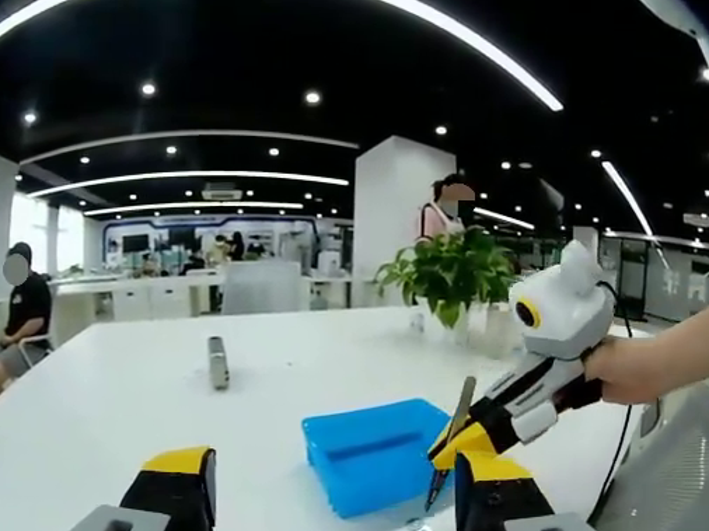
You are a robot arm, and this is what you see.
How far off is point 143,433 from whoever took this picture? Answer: About 275 mm from the camera.
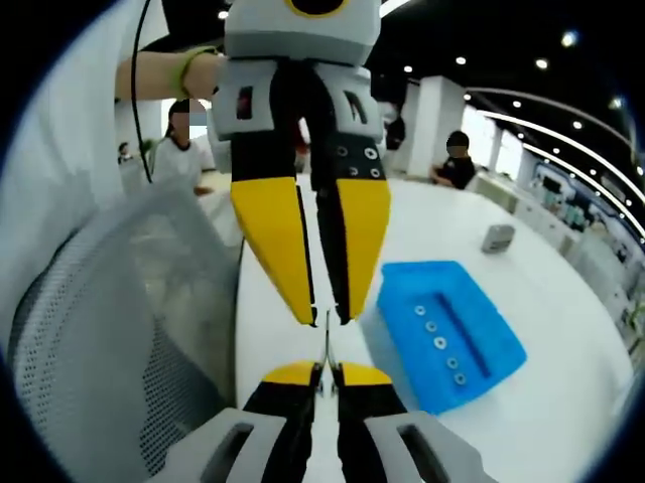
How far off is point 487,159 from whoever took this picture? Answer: About 4007 mm from the camera.
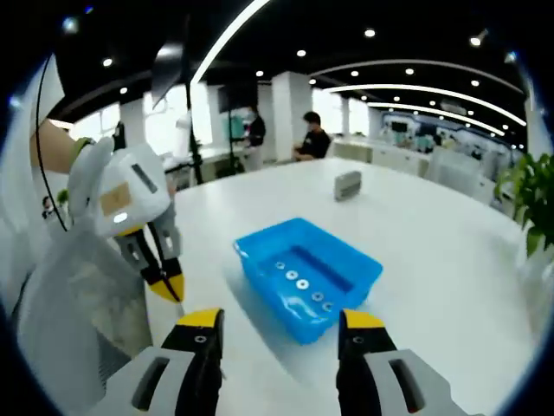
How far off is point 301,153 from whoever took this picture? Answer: About 2185 mm from the camera.
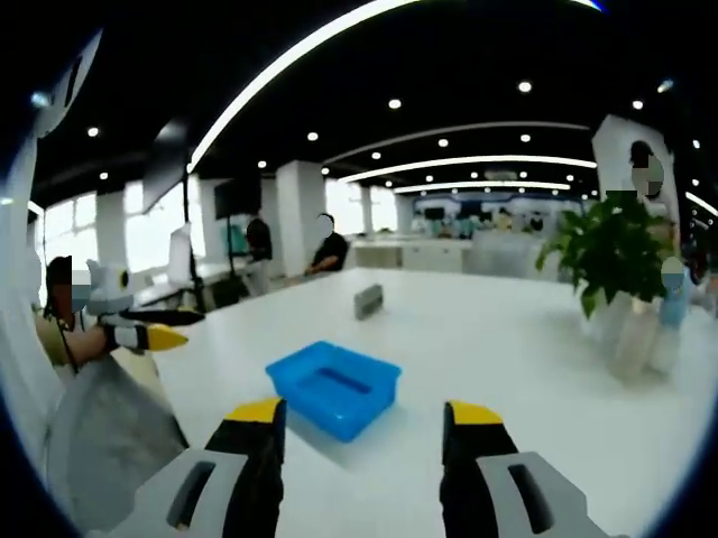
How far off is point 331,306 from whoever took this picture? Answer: About 759 mm from the camera.
